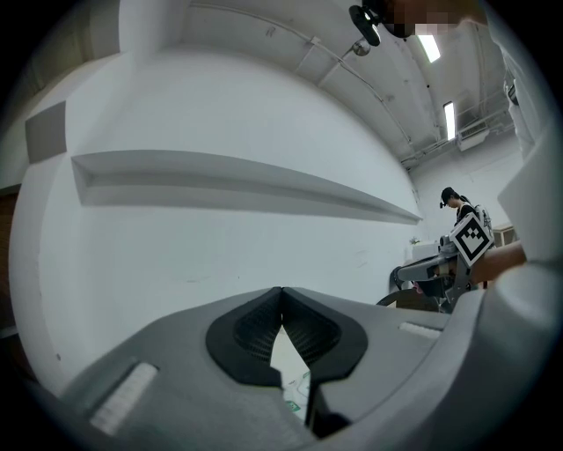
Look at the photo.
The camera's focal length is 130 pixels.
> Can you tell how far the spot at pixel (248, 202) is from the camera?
620 mm
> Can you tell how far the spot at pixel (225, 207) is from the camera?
564 mm
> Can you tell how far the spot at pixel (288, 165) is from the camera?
578 mm
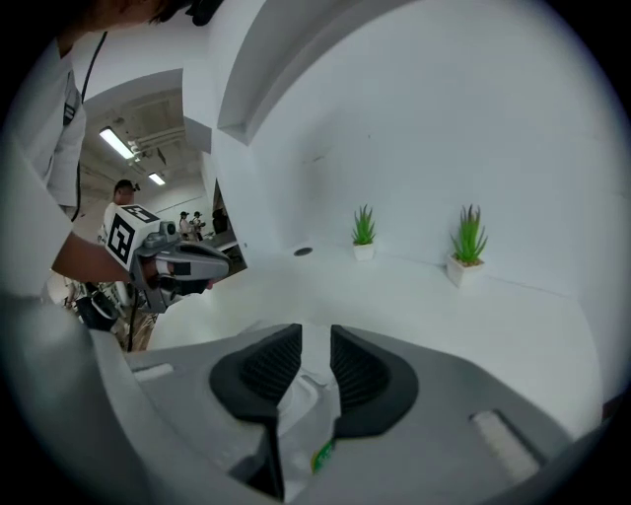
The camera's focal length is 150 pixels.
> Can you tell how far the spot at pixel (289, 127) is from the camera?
439 mm
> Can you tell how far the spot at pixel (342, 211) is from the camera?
424 mm
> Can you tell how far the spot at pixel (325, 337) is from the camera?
196 mm
